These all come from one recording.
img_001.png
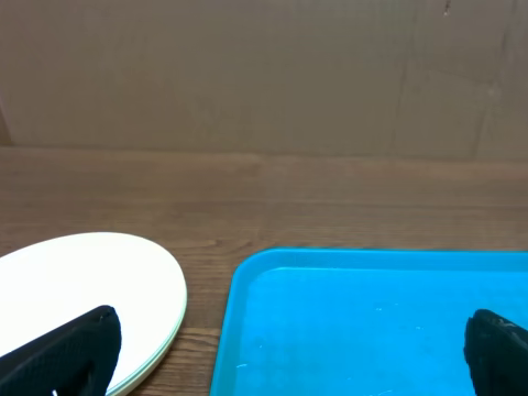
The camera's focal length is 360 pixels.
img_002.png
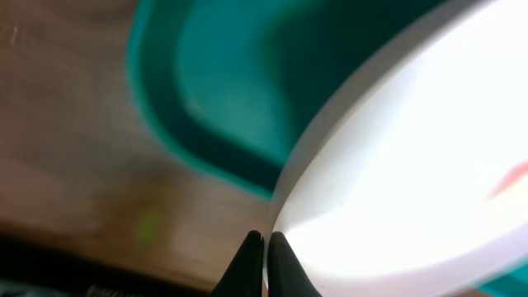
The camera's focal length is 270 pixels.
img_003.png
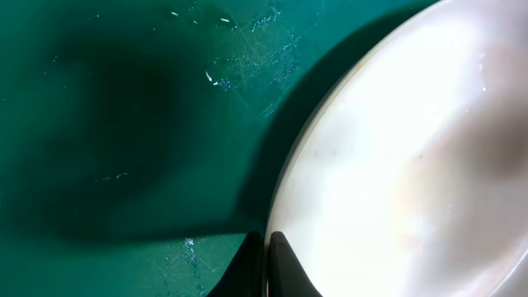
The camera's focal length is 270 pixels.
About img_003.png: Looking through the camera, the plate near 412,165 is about 4.6 in away.
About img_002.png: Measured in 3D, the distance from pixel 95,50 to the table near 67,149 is 2.4 in.
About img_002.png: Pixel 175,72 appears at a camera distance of 4.2 in.
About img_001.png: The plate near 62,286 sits 13.4 in from the camera.
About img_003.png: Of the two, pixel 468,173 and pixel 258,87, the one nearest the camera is pixel 258,87.
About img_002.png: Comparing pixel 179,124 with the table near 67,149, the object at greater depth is the table near 67,149.
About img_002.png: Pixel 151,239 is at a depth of 7.4 in.
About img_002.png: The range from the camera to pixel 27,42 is 4.1 in.
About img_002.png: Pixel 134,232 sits 7.2 in from the camera.
